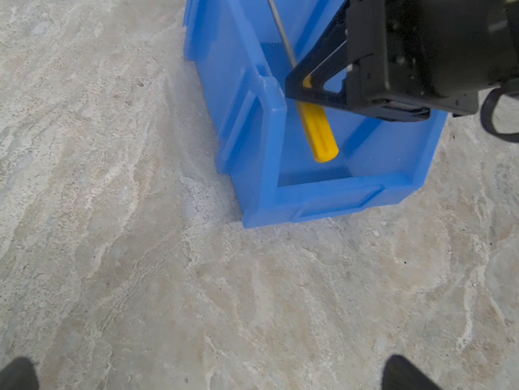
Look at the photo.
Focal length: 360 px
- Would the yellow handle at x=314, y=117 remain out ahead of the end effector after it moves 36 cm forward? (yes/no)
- no
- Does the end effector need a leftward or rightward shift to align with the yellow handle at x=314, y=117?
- Should be right.
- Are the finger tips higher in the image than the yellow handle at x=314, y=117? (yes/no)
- No.
